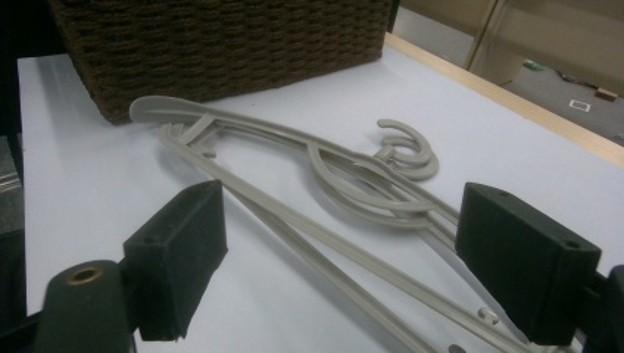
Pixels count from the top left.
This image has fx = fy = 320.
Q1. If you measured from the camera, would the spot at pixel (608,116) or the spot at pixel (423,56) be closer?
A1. spot at pixel (423,56)

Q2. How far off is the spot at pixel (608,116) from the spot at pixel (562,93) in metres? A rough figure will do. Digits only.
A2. 0.27

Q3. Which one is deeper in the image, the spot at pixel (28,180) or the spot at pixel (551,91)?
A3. spot at pixel (551,91)

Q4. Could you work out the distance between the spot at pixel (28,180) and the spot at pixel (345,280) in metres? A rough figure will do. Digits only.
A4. 0.27

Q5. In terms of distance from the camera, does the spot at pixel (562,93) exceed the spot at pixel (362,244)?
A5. yes

